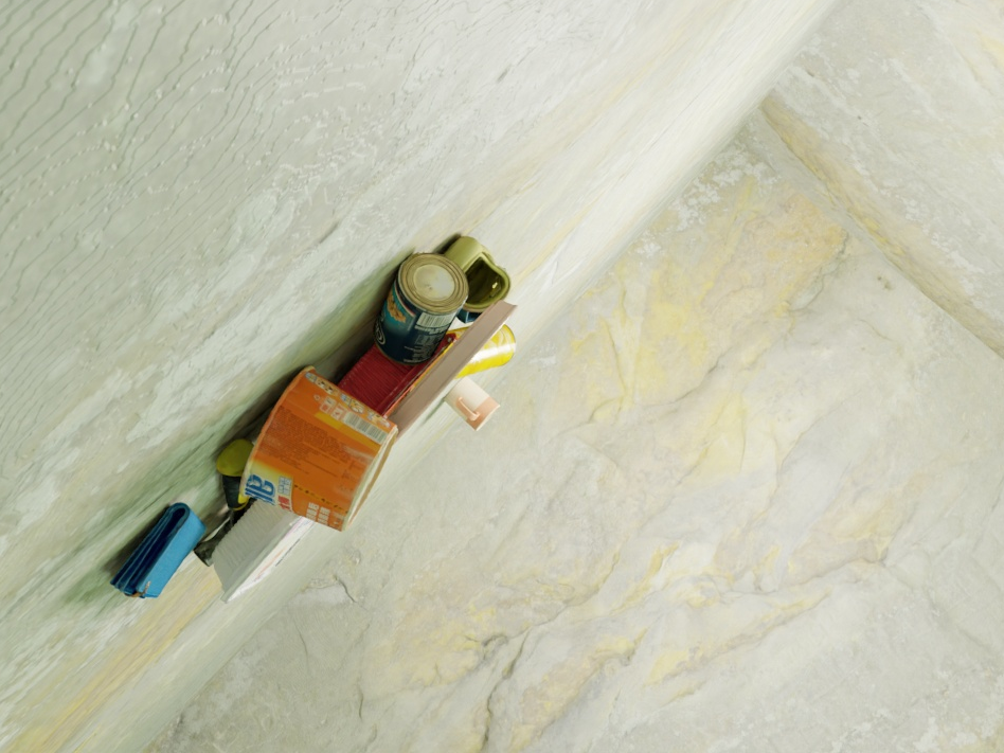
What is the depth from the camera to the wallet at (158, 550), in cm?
100.2
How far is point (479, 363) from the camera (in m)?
1.298
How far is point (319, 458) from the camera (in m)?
0.927
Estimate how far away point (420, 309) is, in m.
0.979
